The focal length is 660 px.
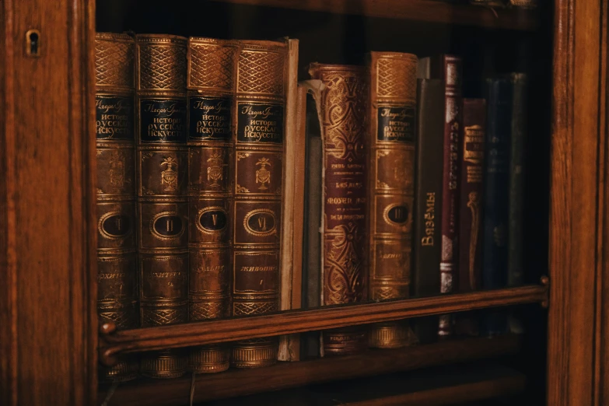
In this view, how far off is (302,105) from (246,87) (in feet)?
0.26

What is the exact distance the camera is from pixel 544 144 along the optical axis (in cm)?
93

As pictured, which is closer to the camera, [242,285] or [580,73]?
[242,285]

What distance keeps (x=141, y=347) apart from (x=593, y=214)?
2.11ft

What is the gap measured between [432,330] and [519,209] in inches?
8.7

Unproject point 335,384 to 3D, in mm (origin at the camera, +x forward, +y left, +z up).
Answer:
(839, -40, -232)

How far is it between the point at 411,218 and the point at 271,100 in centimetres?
26

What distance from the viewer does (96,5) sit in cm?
65

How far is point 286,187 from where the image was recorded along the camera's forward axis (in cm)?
79

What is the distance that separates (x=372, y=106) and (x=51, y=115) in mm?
403

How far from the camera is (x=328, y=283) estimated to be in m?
0.83

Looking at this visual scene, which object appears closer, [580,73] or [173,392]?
[173,392]

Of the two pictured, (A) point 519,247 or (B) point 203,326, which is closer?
(B) point 203,326

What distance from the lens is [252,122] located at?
2.50 feet

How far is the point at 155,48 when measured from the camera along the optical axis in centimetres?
72

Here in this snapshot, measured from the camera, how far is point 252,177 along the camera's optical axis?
77 centimetres

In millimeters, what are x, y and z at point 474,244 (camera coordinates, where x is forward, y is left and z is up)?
(946, -244, -60)

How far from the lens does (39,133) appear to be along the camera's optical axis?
610 mm

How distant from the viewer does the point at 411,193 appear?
883mm

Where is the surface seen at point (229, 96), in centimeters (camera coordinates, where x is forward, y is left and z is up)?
(75, 9, 12)

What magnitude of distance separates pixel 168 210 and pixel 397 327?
0.35 metres
